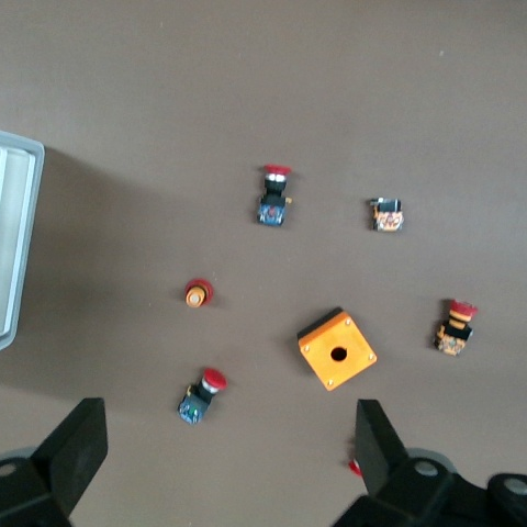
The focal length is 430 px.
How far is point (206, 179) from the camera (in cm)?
58.4
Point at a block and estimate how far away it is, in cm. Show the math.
Pixel: (335, 348)
Opposite edges: (310, 365), (360, 331)
Span in pixels = sqrt((360 - 310)**2 + (365 - 331)**2) = 60 px
Actual span ~ 7.9 cm
Depth = focal length * actual span / span in pixels = 430 * 7.9 / 60 = 56.6 cm
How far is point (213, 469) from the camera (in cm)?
64.9
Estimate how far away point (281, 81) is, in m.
0.567
